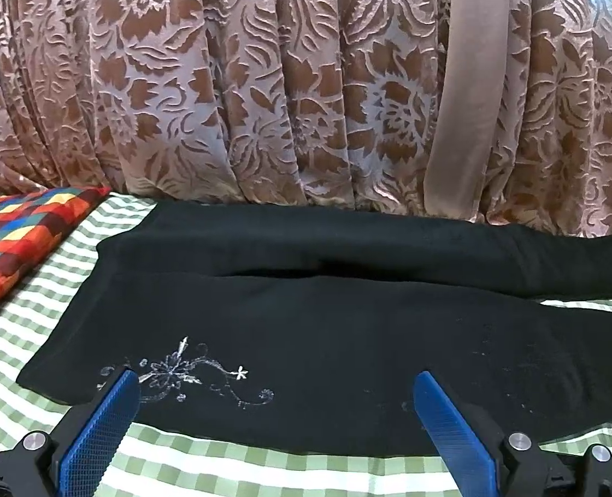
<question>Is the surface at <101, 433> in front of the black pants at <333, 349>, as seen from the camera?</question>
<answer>Yes</answer>
